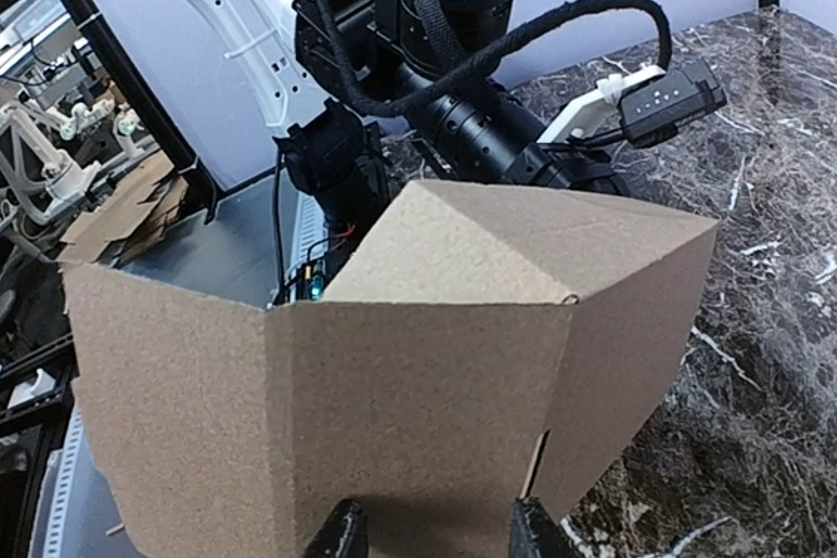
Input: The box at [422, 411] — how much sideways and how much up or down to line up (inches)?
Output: left by 0.1 inches / up by 0.9 inches
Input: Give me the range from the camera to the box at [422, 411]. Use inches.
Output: 3.7 inches
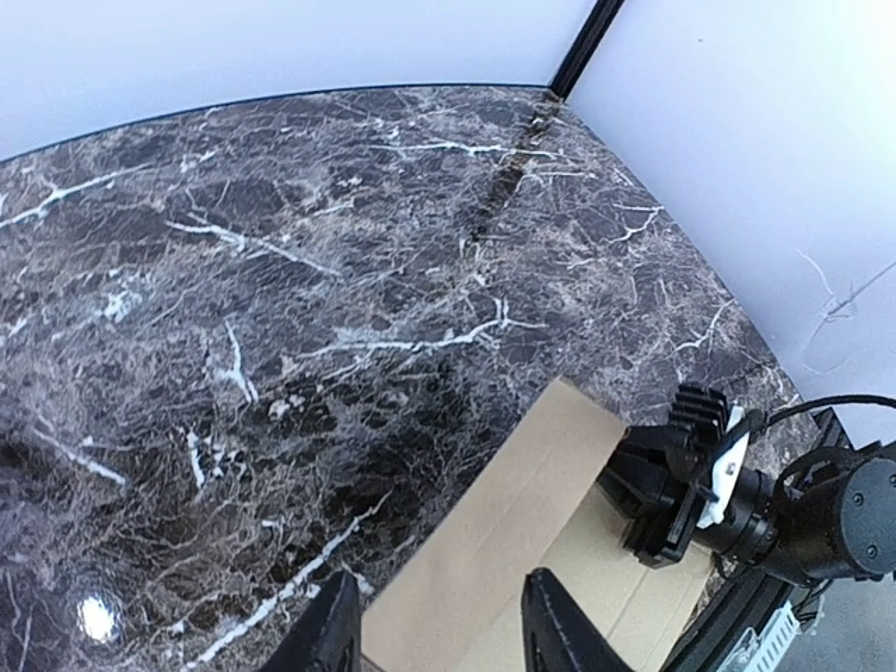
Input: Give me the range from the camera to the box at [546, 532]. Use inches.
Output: 8.4 inches
